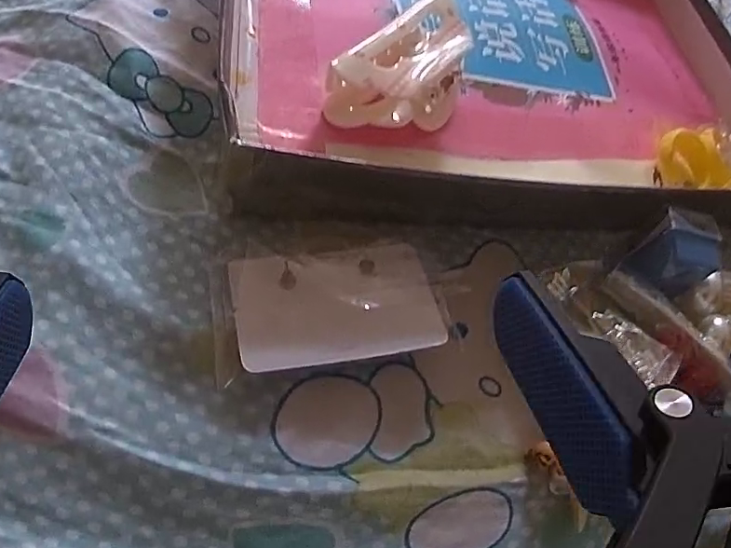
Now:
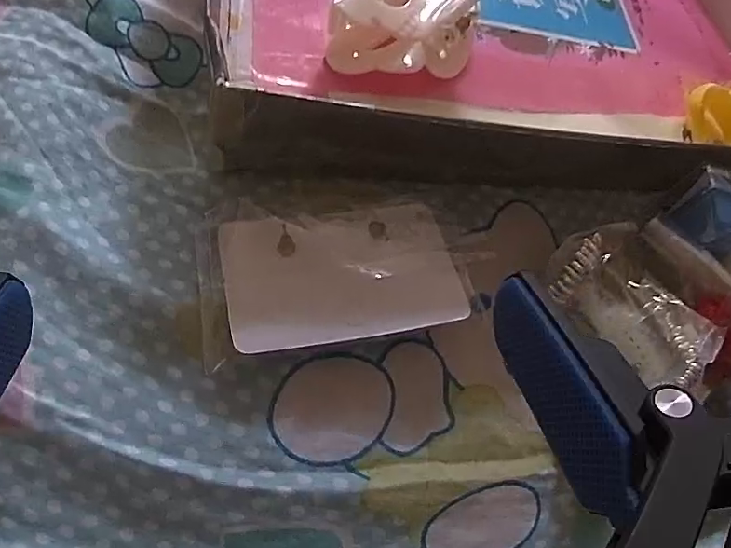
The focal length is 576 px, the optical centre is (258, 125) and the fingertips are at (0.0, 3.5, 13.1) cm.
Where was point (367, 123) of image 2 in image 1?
[359, 174]
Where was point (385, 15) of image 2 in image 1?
[377, 76]
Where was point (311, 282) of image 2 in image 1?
[309, 312]
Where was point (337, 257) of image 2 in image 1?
[332, 290]
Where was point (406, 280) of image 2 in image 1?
[392, 311]
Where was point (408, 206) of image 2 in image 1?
[394, 246]
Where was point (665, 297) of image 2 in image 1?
[626, 326]
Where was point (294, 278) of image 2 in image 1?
[294, 308]
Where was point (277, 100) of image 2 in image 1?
[282, 155]
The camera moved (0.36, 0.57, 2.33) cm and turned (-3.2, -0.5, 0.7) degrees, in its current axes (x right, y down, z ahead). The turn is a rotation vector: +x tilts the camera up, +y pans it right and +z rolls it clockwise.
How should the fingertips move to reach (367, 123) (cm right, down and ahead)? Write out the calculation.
Same point in image 1: (359, 174)
Lens distortion: too large to triangulate
Estimated depth ≈ 14.8 cm
Right of the camera = (x - centre x) · depth / focal length = (367 - 258) · 14.8 / 576 = 2.8 cm
Down from the camera = (y - centre y) · depth / focal length = (123 - 125) · 14.8 / 576 = -0.1 cm
Offset = (right, down, depth) - fingertips = (2.8, -0.1, 14.8) - (0.0, 3.5, 13.1) = (2.8, -3.6, 1.7) cm
If I closed now, would that point be between the fingertips? no
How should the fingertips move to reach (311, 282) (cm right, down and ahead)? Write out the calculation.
Same point in image 1: (309, 312)
Lens distortion: small
Corrected for the turn = (309, 312) rotated by (3.2, 0.5, -0.7) degrees = (315, 277)
Shift in y = 277 - 282 = -5 px, too small to triangulate
Estimated depth ≈ 14.5 cm
Right of the camera ≈ 1.4 cm
Down from the camera ≈ 4.1 cm
Offset = (right, down, depth) - fingertips = (1.4, 4.1, 14.5) - (0.0, 3.5, 13.1) = (1.4, 0.6, 1.4) cm
If I closed now, would that point be between the fingertips? maybe
